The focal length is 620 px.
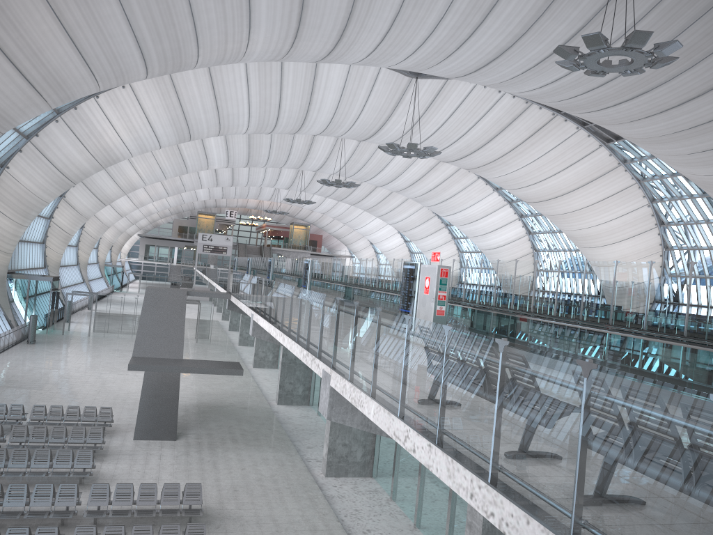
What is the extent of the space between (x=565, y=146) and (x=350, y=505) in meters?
34.8

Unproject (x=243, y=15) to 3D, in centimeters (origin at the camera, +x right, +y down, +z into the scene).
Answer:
(-429, -955, 2344)

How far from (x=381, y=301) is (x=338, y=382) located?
1322 cm

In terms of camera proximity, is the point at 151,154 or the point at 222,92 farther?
the point at 151,154

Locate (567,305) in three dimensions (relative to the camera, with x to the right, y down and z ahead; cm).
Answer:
(479, 86, 1405)

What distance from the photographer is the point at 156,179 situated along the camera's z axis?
5983 centimetres

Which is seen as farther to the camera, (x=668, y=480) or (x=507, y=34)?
(x=507, y=34)

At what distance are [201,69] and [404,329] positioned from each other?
111 ft

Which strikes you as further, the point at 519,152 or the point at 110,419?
the point at 519,152

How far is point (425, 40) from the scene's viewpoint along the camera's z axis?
27.0 meters

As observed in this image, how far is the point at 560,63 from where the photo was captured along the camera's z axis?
21467mm

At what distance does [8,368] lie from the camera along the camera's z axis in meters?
30.9

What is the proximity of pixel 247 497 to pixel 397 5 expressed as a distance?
18755mm

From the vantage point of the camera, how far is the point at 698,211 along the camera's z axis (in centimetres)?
4354

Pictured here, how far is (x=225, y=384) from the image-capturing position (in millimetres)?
32133

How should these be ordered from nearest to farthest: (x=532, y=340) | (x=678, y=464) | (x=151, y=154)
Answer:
(x=678, y=464)
(x=532, y=340)
(x=151, y=154)

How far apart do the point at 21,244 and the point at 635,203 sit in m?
47.3

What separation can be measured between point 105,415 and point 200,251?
8.86 m

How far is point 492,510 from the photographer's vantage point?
444 centimetres

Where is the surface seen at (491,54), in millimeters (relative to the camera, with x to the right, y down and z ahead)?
(6166, -9734, 28257)

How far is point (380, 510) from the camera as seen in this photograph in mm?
17251

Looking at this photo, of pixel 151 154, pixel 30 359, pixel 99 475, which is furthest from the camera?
pixel 151 154

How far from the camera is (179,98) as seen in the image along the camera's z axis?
38057mm
